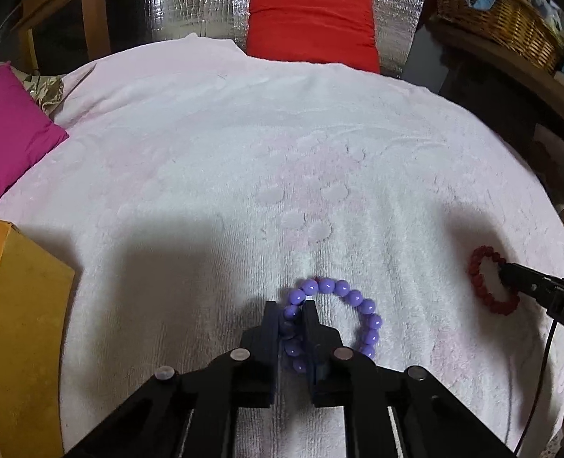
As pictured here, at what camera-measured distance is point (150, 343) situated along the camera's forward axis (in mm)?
106

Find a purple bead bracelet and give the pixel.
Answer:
[336, 318]

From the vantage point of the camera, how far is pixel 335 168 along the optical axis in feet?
0.647

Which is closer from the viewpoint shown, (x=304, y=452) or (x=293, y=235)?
(x=304, y=452)

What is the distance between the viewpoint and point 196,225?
0.155 metres

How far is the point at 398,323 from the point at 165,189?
189 mm

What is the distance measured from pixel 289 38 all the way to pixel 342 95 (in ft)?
1.259

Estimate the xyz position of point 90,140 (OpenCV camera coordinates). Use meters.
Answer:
(-0.263, -0.128, 0.240)

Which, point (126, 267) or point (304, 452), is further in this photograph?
point (126, 267)

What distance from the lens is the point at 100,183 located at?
0.181 m

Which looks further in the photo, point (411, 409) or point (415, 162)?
point (415, 162)

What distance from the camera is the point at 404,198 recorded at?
0.180 metres

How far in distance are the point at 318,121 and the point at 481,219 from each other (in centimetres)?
20.0

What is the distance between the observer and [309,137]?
0.225 metres

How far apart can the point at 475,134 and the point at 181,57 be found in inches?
23.14

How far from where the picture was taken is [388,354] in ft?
0.358

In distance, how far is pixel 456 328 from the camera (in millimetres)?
116

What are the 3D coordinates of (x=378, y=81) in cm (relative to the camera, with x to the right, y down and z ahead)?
(20.2, -31.9, 41.9)
